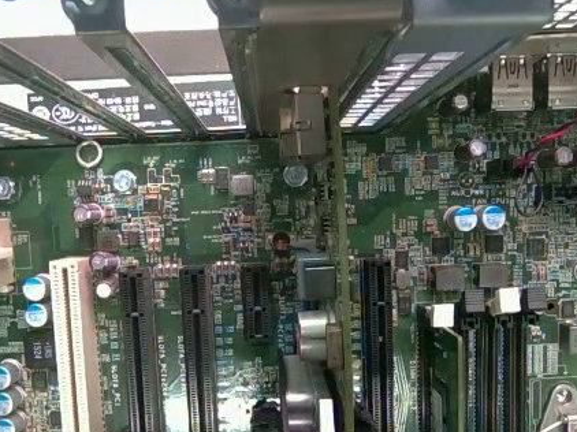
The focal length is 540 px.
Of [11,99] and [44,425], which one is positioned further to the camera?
[44,425]

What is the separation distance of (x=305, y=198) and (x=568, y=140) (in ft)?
0.302

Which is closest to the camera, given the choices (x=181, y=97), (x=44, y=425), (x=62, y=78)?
(x=62, y=78)

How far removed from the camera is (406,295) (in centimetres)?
18.7

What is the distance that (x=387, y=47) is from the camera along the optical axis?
0.090 meters

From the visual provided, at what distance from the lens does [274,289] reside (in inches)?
7.30

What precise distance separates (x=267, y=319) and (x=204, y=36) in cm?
11.4

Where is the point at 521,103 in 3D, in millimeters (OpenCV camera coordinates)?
(73, -35, 173)

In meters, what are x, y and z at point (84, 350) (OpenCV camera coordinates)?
(-0.067, 0.044, 0.172)

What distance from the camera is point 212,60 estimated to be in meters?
0.098

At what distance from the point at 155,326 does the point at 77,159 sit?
6.3cm

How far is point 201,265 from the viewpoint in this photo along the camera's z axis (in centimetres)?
18.3

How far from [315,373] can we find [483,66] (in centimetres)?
7.7

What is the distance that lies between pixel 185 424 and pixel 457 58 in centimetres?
14.9

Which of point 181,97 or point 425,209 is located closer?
point 181,97

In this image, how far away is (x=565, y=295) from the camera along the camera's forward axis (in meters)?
0.189

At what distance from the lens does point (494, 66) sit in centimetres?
17.1

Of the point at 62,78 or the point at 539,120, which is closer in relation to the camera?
the point at 62,78

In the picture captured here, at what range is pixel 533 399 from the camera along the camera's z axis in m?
0.190

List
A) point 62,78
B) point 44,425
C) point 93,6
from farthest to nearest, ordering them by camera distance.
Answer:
1. point 44,425
2. point 62,78
3. point 93,6

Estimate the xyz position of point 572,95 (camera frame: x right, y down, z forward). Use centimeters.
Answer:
(8.9, -3.8, 17.3)

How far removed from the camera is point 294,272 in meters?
0.185
